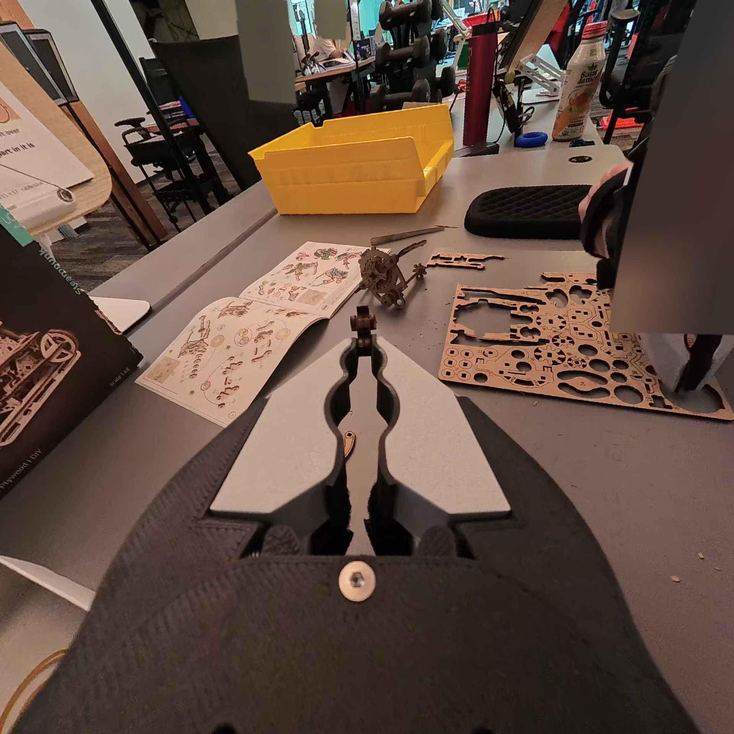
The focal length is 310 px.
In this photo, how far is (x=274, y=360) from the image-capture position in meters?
0.280

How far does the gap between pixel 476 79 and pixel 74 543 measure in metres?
1.043

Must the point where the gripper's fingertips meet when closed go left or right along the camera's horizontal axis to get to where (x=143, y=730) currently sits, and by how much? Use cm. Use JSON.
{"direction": "left", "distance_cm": 2.6}

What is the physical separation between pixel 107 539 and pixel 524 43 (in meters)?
1.475

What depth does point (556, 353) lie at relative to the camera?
24.5cm

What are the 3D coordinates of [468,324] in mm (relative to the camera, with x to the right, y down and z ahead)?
(95, -40, 289)

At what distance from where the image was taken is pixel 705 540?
153 mm

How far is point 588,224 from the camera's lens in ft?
0.759

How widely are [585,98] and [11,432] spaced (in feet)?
3.444

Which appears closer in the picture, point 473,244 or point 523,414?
point 523,414

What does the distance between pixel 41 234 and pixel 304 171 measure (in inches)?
13.49

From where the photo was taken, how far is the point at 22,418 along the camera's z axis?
0.785 ft

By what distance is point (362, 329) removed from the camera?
0.142 meters

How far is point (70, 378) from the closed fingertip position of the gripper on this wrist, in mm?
280

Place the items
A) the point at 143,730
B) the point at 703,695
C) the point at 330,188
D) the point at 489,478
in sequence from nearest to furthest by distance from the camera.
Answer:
the point at 143,730, the point at 489,478, the point at 703,695, the point at 330,188

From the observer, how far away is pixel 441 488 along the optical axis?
0.226ft

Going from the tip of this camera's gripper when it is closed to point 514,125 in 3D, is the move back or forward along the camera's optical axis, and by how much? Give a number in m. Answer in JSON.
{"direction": "forward", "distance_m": 0.622}

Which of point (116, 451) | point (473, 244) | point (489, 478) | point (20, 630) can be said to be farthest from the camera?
point (473, 244)

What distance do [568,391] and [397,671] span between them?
0.234 m

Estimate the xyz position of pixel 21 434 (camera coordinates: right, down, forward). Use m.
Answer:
(-0.269, 0.053, 0.240)

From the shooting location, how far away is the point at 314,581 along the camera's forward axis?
5.0cm

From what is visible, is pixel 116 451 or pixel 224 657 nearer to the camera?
pixel 224 657

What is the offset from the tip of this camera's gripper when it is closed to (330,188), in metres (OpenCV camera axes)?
(-0.058, -0.275, 0.345)

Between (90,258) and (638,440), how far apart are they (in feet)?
12.209

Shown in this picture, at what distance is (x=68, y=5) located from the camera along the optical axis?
11.283 feet

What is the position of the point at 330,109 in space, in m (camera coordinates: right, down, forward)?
(-0.442, -3.115, 3.725)
